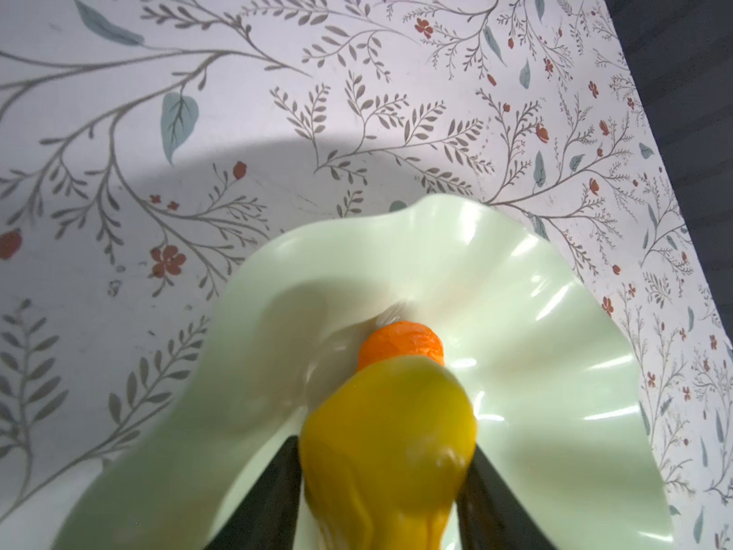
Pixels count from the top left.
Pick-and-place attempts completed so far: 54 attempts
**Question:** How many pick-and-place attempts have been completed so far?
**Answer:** So far, 54 attempts have been completed.

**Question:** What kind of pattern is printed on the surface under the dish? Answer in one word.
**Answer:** Floral

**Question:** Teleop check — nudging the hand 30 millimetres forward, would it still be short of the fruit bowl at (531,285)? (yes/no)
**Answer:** Yes.

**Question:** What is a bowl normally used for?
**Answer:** A bowl is normally used for holding or serving food.

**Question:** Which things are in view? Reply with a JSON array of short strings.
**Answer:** ["pale green bowl", "yellow object", "orange object", "patterned cloth", "dark gripper fingers"]

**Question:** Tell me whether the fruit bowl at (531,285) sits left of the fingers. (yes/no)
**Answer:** No.

